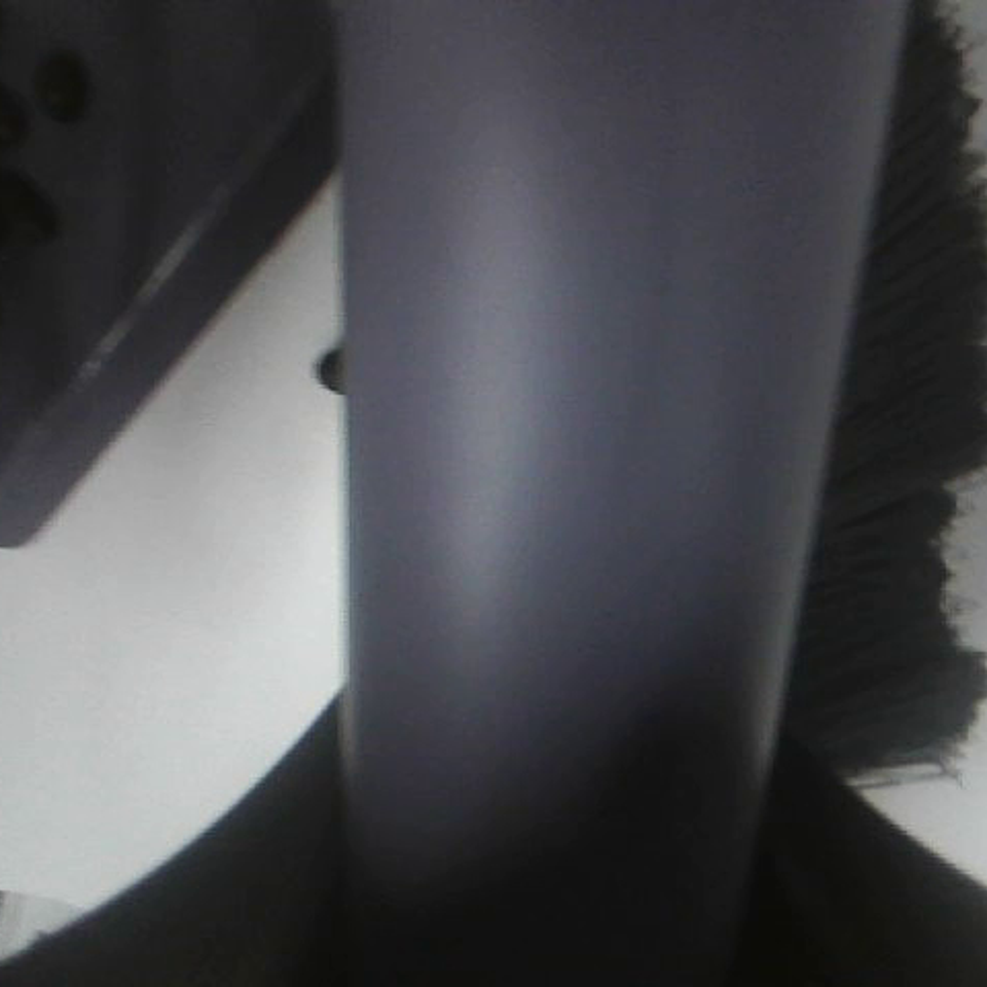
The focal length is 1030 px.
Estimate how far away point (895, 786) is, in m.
0.144
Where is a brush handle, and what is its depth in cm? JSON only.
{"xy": [593, 451], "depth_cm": 6.4}
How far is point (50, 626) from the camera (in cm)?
17.3
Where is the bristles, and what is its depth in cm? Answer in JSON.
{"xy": [899, 515], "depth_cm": 12.9}
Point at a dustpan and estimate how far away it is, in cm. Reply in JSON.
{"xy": [99, 268], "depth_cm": 13.9}
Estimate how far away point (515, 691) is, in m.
0.068
